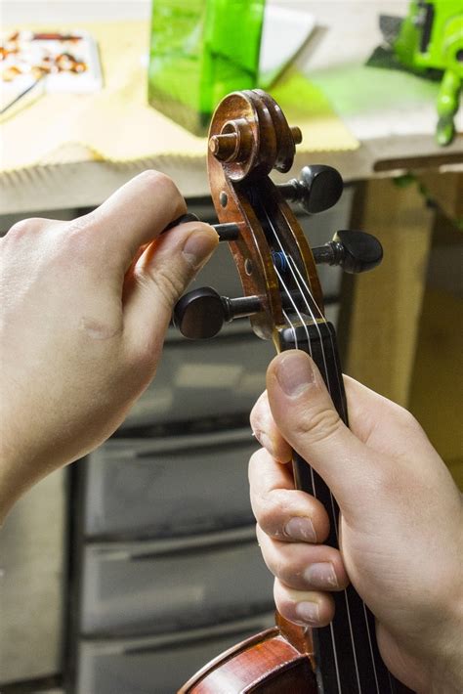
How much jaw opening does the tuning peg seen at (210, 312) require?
0.022 m

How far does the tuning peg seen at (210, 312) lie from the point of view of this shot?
0.706 m

